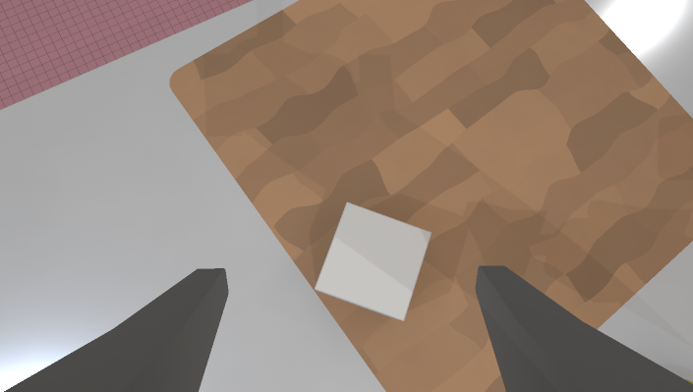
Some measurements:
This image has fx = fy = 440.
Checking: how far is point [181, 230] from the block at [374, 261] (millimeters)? 134 mm or so.
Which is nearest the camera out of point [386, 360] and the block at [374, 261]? the block at [374, 261]
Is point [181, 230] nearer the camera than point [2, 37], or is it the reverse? Closer: point [181, 230]
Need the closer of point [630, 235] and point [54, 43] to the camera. That would be point [630, 235].
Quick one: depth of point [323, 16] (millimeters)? Roughly 332 mm.
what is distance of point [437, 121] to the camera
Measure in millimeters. I'd estimate 315 mm.
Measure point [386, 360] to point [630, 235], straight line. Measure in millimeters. It comes to 194 mm.
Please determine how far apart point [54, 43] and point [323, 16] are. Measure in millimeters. Around 1106 mm, point to point.
